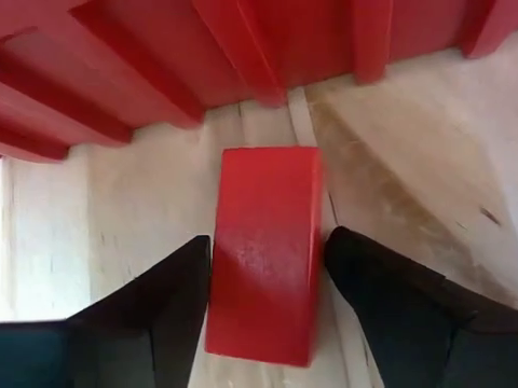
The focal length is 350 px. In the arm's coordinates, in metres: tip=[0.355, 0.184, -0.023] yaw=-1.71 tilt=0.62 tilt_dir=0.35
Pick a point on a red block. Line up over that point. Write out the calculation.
Red block: at (264, 253)
Going straight down, the gripper lands at: (287, 253)
Gap right in the image ≈ -0.004 m
Gap up in the image ≈ -0.001 m
Image right, in the arm's axes = (cos(yaw), sin(yaw)) = (cos(-1.71), sin(-1.71)) = (-0.139, -0.990)
Image up, in the arm's axes = (-sin(yaw), cos(yaw)) = (0.990, -0.139)
Move = gap right · image right + gap up · image up = -0.004 · (-0.139, -0.990) + (-0.001) · (0.990, -0.139) = (0.000, 0.004) m
Target = tip + move = (0.355, 0.184) + (0.000, 0.004) = (0.355, 0.188) m
Length of the move = √(0.000² + 0.004²) = 0.004 m
Lined up before moving (within 0.02 m)? 0.004 < 0.02, so yes
